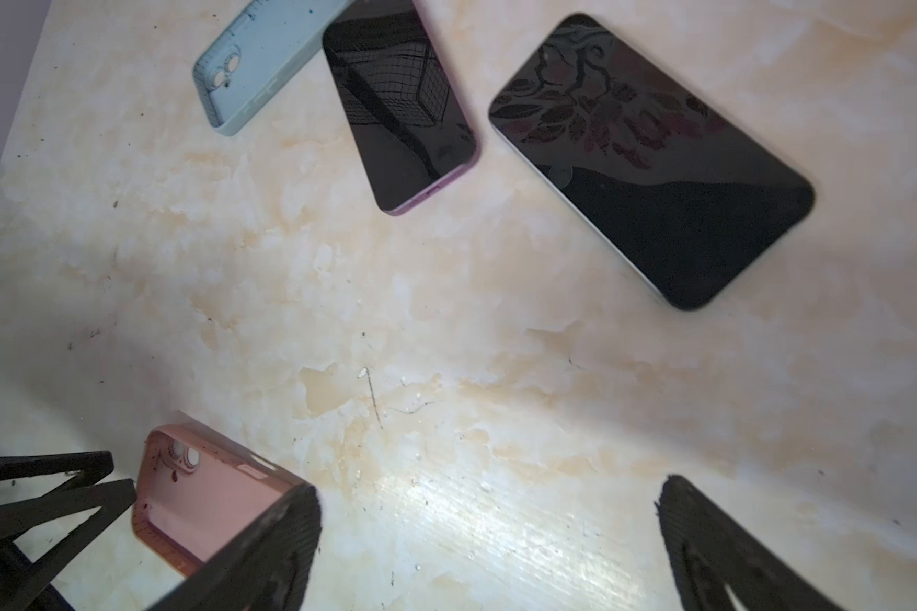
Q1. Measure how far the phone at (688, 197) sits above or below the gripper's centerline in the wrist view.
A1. 0.055 m up

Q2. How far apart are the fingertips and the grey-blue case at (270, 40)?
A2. approx. 0.344 m

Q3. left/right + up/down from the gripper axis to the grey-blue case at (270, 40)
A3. 0.166 m left and 0.132 m up

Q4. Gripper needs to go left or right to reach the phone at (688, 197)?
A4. right

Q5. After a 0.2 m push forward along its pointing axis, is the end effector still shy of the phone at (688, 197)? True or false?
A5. false

